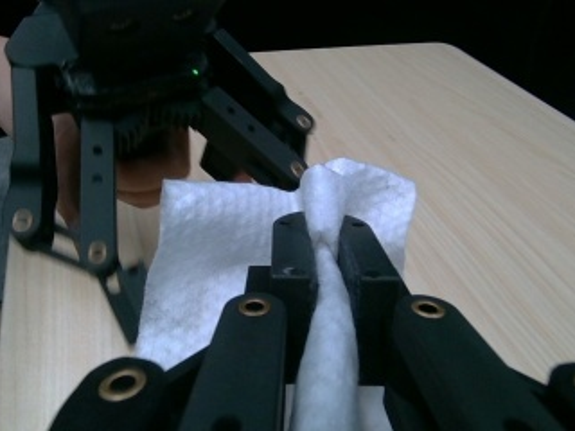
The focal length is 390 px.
### I'm wondering how far the spot at [94, 343] is from the spot at [574, 270]. (in centimeters)
34.1 centimetres

### farther from camera: the spot at [308, 108] than the spot at [344, 288]? Return a boolean.
true

### More than 21 centimetres between the camera and the spot at [473, 97]? Return a boolean.
true

### Check which of the spot at [94, 343] and the spot at [565, 149] is farther from the camera.
the spot at [565, 149]

